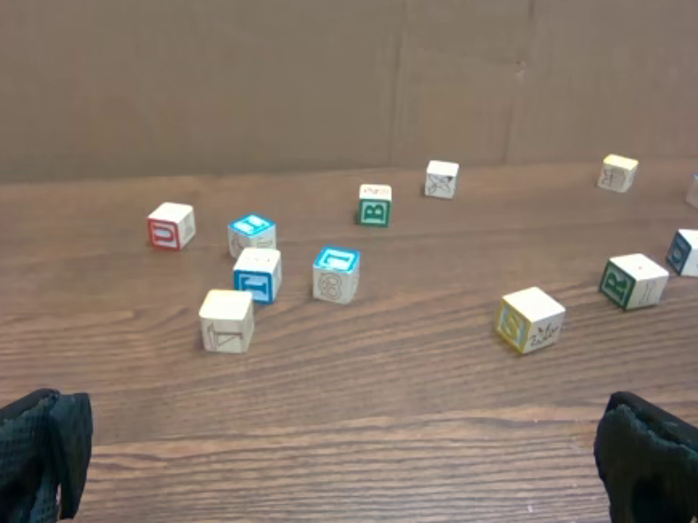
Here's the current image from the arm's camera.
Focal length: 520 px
On which side, left or right, of the fingers is the tree-printed cube located at <633, 283>? Tell me briefly.

From what I can see, right.

I want to know the distance between the gripper fingertips and the whitish printed cube located at <530, 320>. Answer in a sentence.

I estimate 28.0 cm.

How far forward until the jaws are level with the tree-printed cube located at <633, 283>? Answer in a sentence.

That'd be 26.0 cm.

